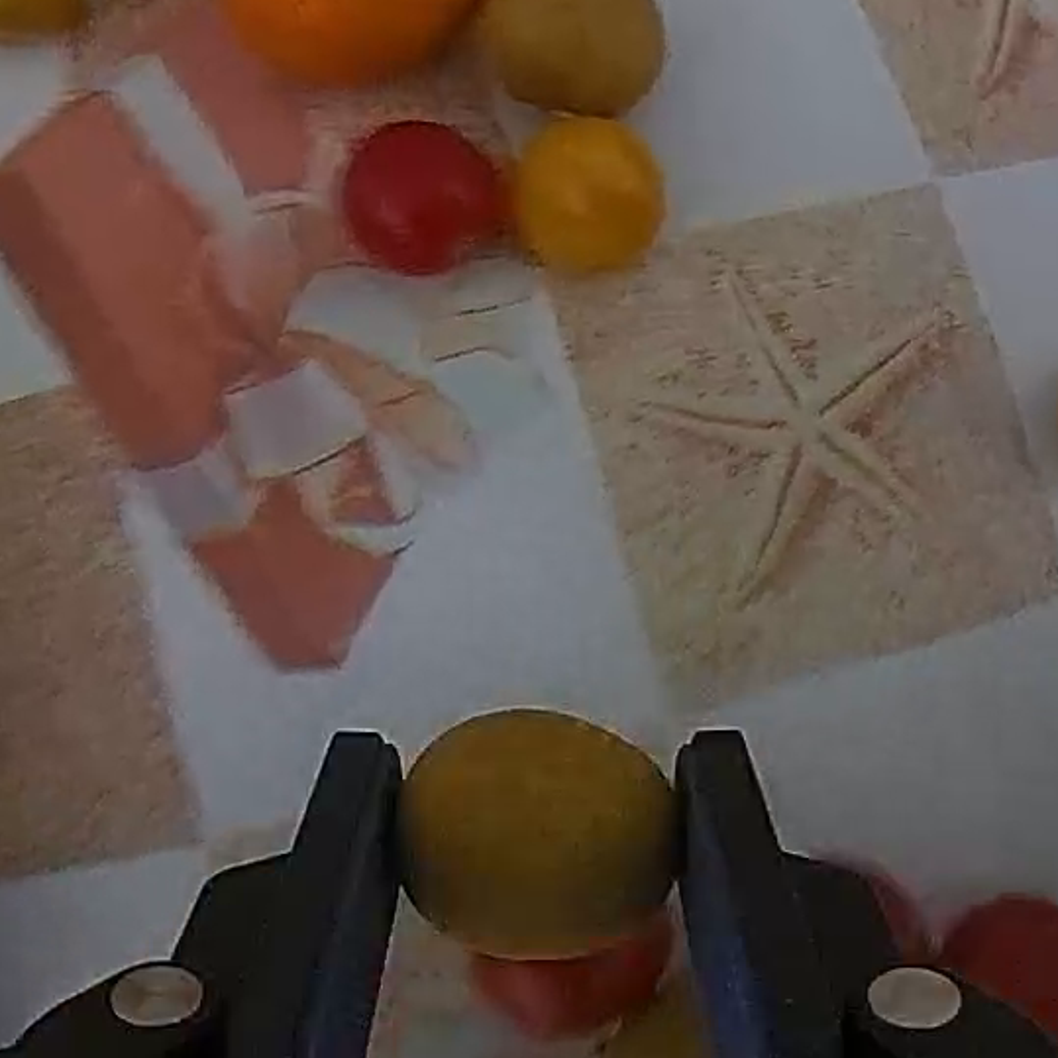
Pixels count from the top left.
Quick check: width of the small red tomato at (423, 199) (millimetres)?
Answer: 21 millimetres, roughly.
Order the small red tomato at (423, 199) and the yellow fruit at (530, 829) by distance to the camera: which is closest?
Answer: Pretty sure it's the yellow fruit.
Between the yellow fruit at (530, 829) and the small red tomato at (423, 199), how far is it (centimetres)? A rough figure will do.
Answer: Estimated: 8 centimetres.
